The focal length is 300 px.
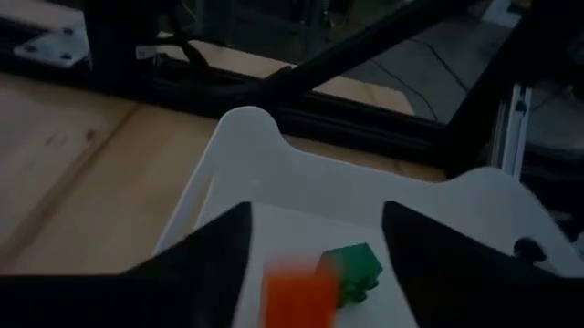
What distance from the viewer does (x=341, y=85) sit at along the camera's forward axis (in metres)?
0.413

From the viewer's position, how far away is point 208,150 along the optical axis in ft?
0.486

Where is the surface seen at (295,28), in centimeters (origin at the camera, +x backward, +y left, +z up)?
(-236.3, -1.0, 111.2)

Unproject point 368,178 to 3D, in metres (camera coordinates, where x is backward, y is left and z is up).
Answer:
(-0.196, -0.049, -0.007)

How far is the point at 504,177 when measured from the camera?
0.186 meters

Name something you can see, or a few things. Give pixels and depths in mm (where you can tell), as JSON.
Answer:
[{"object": "green block", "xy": [354, 271], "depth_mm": 166}, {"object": "orange block", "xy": [298, 292]}]

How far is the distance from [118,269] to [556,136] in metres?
3.219

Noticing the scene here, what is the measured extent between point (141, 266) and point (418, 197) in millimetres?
180

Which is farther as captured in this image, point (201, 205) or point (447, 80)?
point (447, 80)

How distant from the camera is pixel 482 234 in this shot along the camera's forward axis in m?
0.186

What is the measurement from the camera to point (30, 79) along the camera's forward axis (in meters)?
0.280

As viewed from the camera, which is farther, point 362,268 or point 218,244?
point 362,268

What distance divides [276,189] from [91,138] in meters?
0.160

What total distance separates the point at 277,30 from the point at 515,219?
101.13 inches

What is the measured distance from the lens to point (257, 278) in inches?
7.15

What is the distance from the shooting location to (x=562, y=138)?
241.5cm

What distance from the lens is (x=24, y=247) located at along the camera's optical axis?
0.545ft

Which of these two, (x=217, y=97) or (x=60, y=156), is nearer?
(x=60, y=156)
